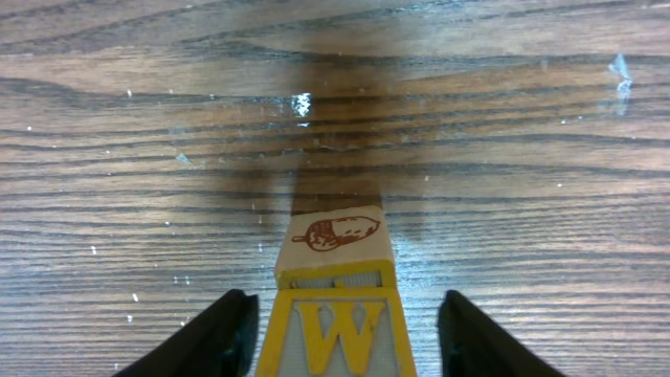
quick q: the point at 80,352 under 0.1 m from the cam? (Y/N) N
How far away does the point at 129,85 sit from the point where this was shot? Measure in meters. Answer in a sentence. From the look of it, the point at 129,85 is 0.097 m from the camera.
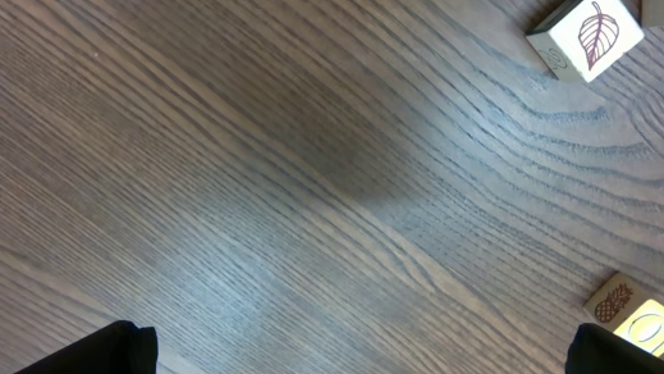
quick q: the point at 39,300 under 0.6 m from the cam? (Y/N) Y
How far away does the point at 617,155 sit from the point where this was shot? Measure in meters. Answer in a sentence. From the look of it, the point at 617,155 is 0.218 m from the camera.
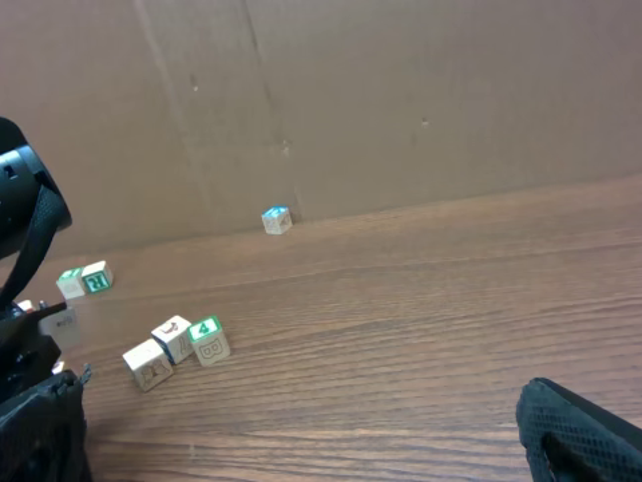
quick q: the point at 372,177 under 1.3 m from the cam? (Y/N) Y
How far away does the point at 79,422 sit from the point where this was shot? Measure in meters. Answer in a sentence. From the look of it, the point at 79,422 is 0.089 m from the camera.
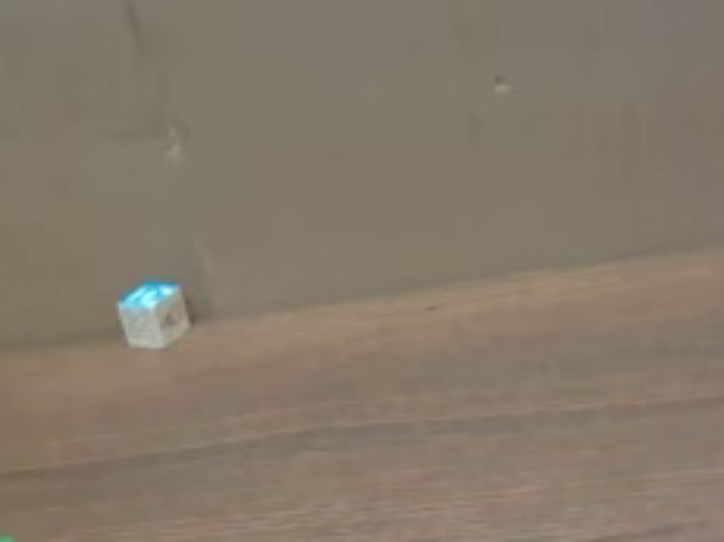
quick q: the point at 57,104 under 0.3 m from the cam? (Y/N) N
How far away does the point at 383,390 sit from the point where this was shot? Measure in meters. Answer in a sentence. From the look of it, the point at 383,390 is 0.521 m from the camera.
